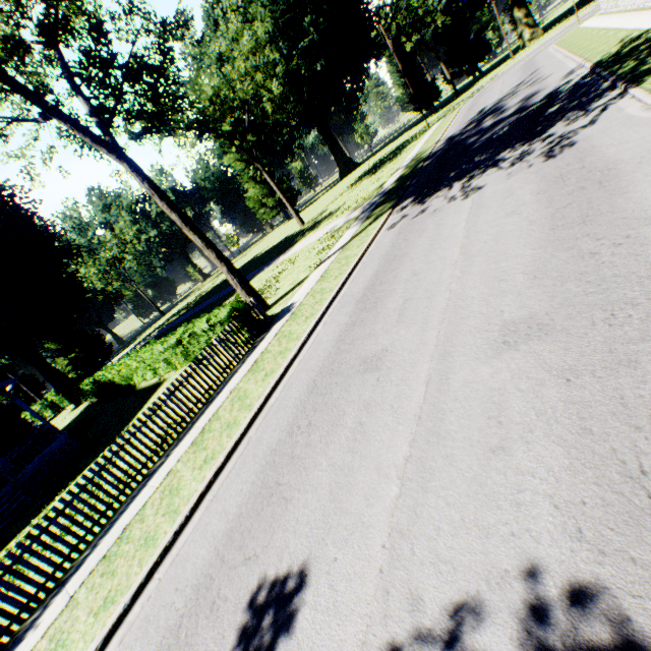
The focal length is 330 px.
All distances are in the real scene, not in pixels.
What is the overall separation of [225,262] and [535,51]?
149 ft

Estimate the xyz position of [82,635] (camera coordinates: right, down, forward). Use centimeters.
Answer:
(-393, 501, 527)

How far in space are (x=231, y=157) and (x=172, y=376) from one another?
5596cm

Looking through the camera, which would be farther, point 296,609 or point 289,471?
point 289,471

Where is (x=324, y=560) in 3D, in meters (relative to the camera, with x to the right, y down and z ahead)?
(-0.01, 2.80, 3.88)

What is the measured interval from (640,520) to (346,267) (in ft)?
37.3

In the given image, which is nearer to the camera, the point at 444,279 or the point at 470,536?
the point at 470,536

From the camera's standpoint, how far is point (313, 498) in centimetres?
473

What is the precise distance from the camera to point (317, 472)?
511 cm

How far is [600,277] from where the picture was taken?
4750mm

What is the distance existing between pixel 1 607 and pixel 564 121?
66.4 feet

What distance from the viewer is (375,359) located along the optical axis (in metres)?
6.65

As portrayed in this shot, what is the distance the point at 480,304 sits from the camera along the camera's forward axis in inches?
235

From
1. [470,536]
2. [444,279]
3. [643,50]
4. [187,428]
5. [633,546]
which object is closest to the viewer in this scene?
[633,546]

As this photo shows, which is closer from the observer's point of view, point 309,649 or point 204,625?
point 309,649

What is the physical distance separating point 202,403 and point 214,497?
15.7 feet

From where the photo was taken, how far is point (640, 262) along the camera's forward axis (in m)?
4.52

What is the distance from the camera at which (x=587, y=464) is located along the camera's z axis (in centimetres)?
304

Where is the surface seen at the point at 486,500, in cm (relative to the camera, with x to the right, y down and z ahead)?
(164, 179, 332)

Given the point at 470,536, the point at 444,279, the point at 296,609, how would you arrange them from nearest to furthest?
the point at 470,536, the point at 296,609, the point at 444,279

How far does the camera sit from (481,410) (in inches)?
165

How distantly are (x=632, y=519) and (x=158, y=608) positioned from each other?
6112 mm

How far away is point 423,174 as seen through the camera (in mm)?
19312
